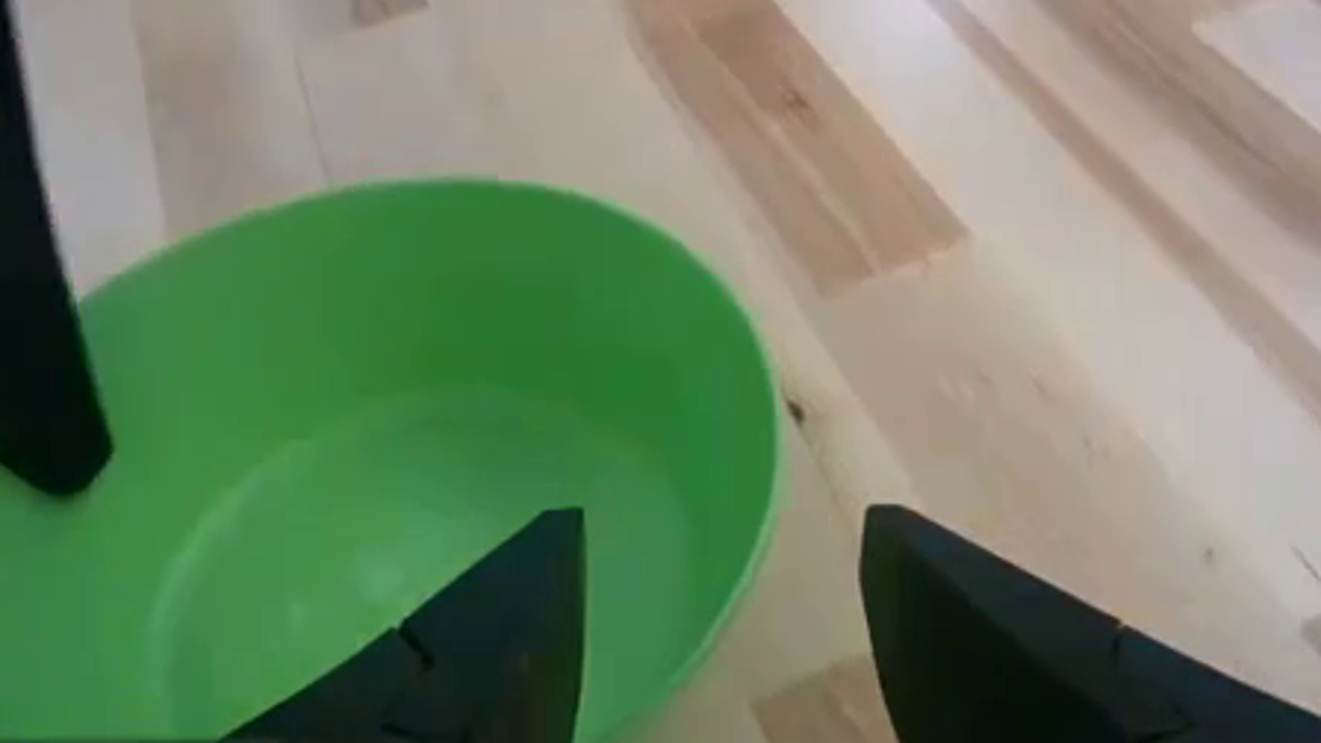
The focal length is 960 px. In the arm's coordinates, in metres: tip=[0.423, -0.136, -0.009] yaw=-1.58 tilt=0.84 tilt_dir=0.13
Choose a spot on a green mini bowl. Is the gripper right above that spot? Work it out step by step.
Green mini bowl: pixel (414, 364)
Spot straight below the gripper: (762, 673)
Offset right in the image ~ -0.064 m
Offset up in the image ~ 0.058 m
Image right, in the arm's axes = (cos(yaw), sin(yaw)) = (cos(-1.58), sin(-1.58)) = (-0.009, -1.000)
Image up, in the arm's axes = (-sin(yaw), cos(yaw)) = (1.000, -0.009)
Move = offset right * image right + offset up * image up = -0.064 * (-0.009, -1.000) + 0.058 * (1.000, -0.009) = (0.059, 0.063) m
New position = tip + move = (0.423, -0.136) + (0.059, 0.063) = (0.482, -0.073) m
Length of the move = sqrt(0.059**2 + 0.063**2) = 0.086 m
Lined up (within 0.02 m)? 0.086 >= 0.02, so no
